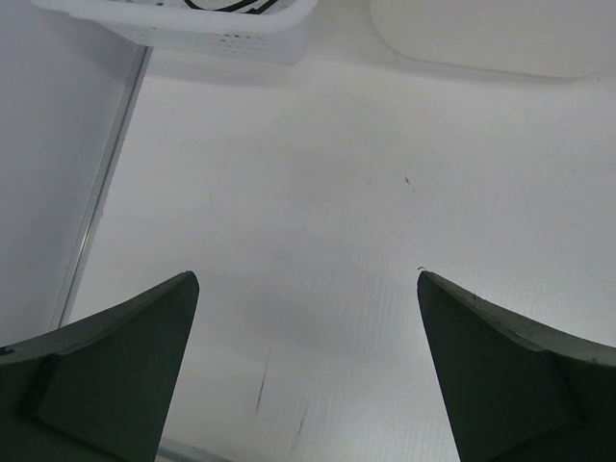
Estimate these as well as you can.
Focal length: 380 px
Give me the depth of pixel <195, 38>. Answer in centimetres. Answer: roughly 34.8 cm
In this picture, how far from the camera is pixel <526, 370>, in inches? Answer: roughly 2.9 in
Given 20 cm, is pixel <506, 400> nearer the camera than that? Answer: yep
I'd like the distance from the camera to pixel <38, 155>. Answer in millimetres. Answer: roughly 388 mm
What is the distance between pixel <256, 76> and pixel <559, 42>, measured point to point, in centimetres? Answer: roughly 27.7 cm
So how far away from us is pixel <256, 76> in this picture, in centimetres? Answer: roughly 37.7 cm
